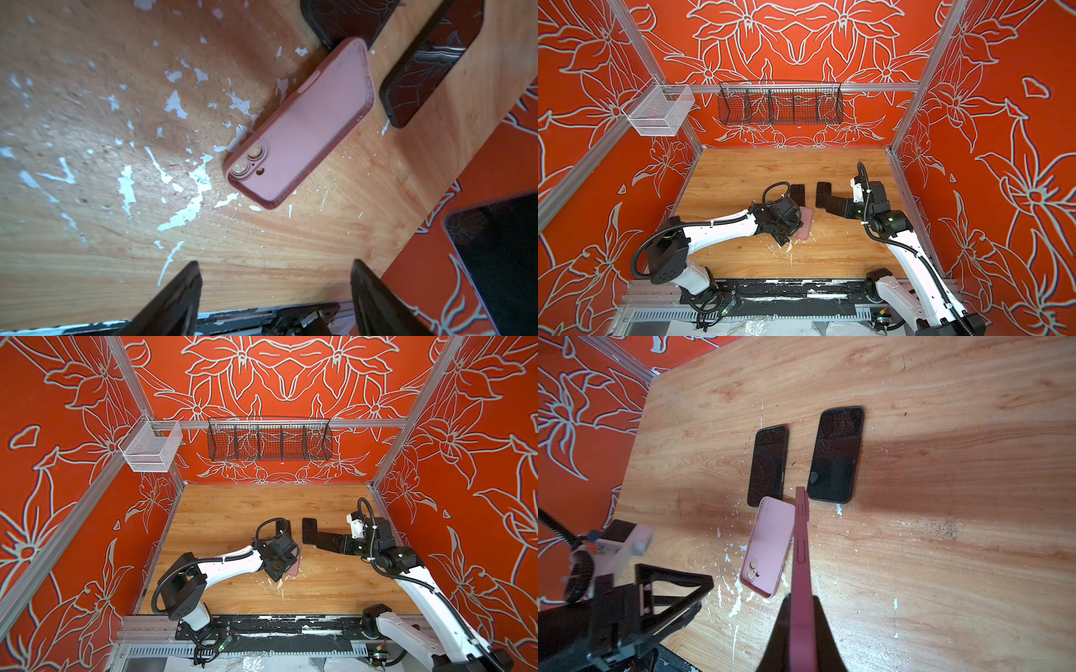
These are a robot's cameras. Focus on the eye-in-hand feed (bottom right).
Q: length the black phone at [768, 463] please
Measure in cm.
A: 13.2
Q: how far between the pink phone at [802, 557] and the black phone at [768, 463]
Measure in cm.
A: 29.2
Q: Depth estimate for the pink phone at [802, 557], please. Measure in cm.
A: 8.6
Q: How far away does the black phone at [768, 463] sit from the point where this was shot? Measure in cm.
A: 35.8
